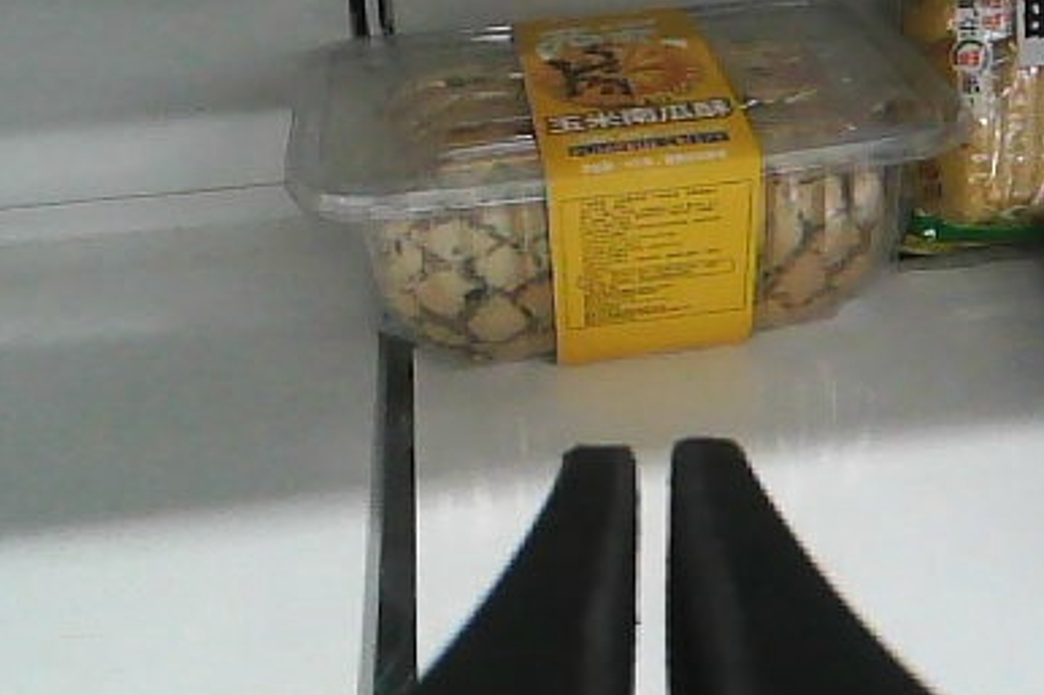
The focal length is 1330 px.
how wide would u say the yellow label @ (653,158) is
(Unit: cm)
7.3 centimeters
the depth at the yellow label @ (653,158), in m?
0.449 meters
